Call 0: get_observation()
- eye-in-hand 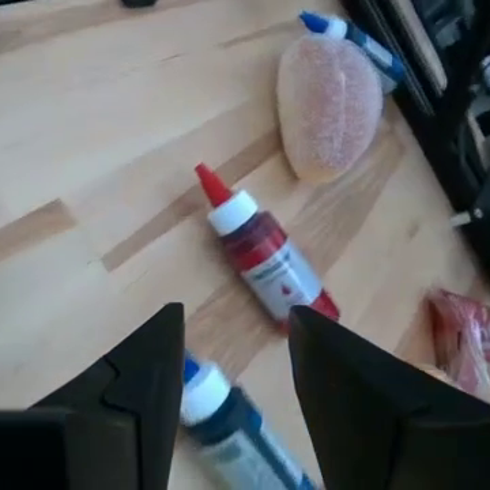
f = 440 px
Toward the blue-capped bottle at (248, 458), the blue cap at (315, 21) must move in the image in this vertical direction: down.
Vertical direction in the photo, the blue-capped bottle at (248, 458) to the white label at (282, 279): up.
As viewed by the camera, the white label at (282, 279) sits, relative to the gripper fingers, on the right.
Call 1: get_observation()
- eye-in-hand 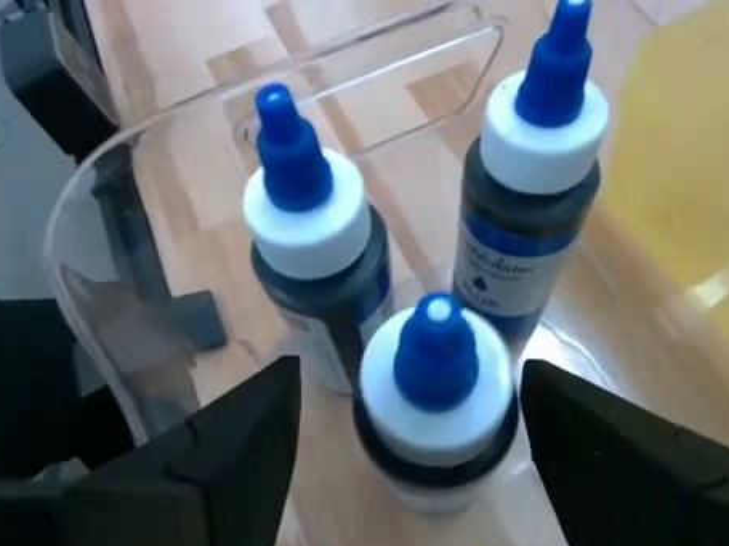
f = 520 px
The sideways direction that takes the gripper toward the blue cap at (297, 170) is left.
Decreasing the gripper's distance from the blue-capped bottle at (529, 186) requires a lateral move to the right.
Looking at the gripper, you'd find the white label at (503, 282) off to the right in this shot.
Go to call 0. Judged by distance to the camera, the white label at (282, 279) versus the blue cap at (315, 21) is closer.
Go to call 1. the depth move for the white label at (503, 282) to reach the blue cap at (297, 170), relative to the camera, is closer
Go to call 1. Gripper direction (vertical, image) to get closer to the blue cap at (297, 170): up.
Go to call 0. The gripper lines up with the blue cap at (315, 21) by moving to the right.
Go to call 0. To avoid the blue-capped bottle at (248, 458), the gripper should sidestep left.
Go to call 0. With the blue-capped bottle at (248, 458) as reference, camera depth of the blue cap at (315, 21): farther.
